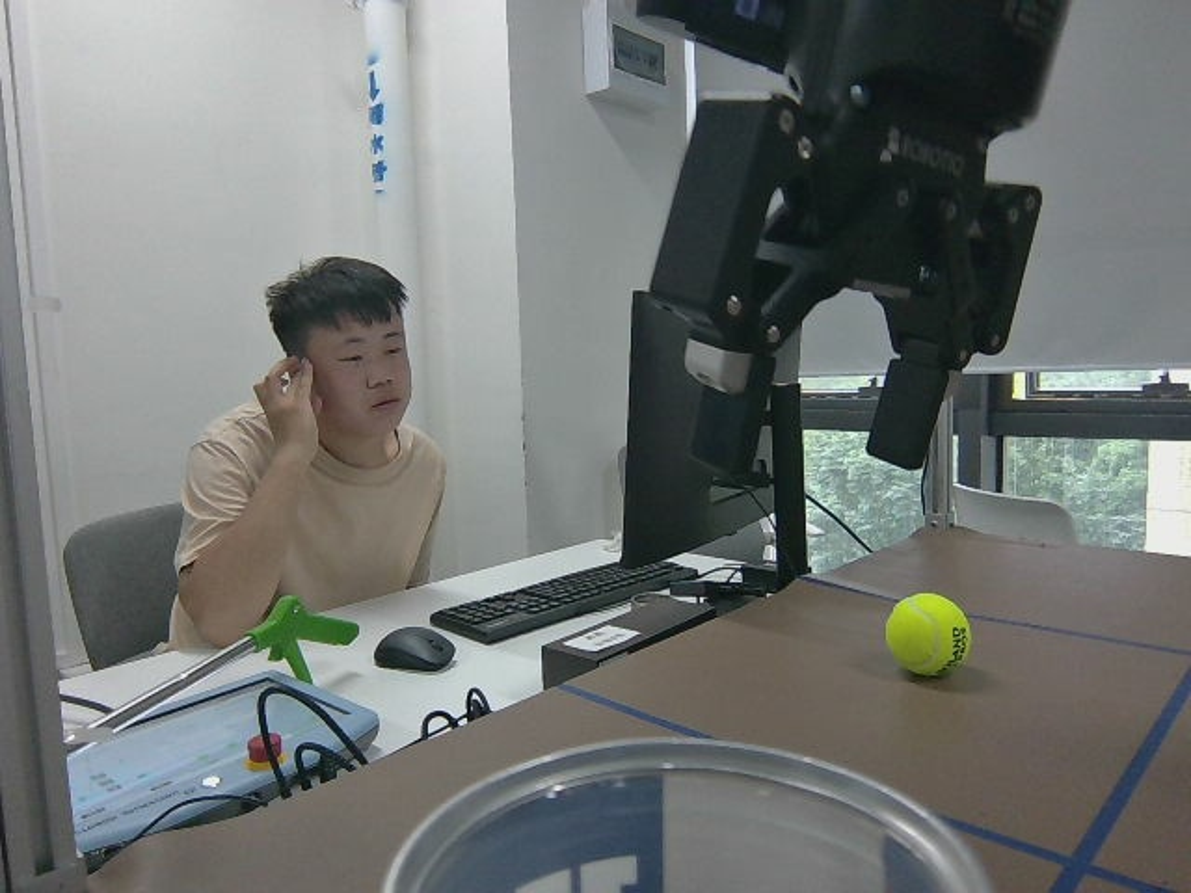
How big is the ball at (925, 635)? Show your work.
Physical size ≈ 6.6 cm
Opposite edges: (886, 635), (970, 635)
Size in pixels = 970 − 886 = 84 px
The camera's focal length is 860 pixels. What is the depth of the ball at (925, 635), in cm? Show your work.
Depth = focal length × physical size ÷ size in pixels = 860 × 6.6 ÷ 84 = 67.6 cm
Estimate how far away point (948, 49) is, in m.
0.234
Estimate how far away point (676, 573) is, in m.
1.440
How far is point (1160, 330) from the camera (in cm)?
207.2
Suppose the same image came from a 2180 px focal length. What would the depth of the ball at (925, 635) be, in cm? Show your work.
Depth = focal length × physical size ÷ size in pixels = 2180 × 6.6 ÷ 84 = 171.3 cm
